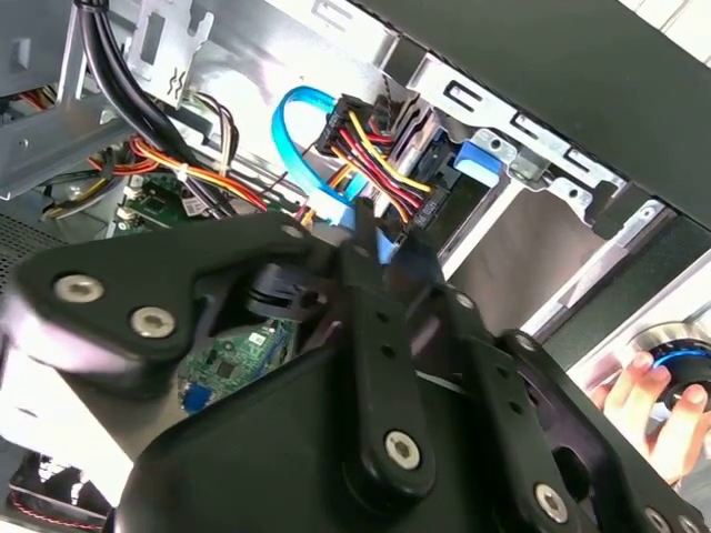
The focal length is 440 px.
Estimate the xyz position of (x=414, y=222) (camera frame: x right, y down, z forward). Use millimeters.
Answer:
(24, -16, 172)

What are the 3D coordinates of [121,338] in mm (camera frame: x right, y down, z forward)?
(-34, 11, 64)

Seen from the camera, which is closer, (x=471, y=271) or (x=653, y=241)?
(x=653, y=241)

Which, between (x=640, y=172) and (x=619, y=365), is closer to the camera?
(x=640, y=172)

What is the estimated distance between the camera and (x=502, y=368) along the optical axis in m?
0.095

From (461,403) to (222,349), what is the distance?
36.1 cm

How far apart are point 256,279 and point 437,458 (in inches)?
2.17

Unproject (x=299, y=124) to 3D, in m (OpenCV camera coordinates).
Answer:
(-0.039, -0.100, 0.314)

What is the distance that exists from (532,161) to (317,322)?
0.335 ft

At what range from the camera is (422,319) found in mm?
126

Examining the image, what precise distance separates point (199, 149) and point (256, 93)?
0.197 ft

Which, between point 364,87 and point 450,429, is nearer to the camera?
point 450,429

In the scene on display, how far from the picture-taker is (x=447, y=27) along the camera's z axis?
125 mm

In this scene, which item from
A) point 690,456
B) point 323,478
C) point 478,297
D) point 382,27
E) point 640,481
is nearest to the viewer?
point 323,478

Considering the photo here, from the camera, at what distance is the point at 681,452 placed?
363 mm

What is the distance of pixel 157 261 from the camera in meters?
0.081

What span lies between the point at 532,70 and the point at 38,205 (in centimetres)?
36.5

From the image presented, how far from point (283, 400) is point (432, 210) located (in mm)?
114

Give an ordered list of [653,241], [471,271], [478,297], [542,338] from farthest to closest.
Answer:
[471,271] → [478,297] → [542,338] → [653,241]

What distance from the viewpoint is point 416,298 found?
0.432ft

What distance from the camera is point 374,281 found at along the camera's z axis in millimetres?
109

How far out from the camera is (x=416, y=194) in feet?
0.553

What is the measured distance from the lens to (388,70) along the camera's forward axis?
0.137 meters
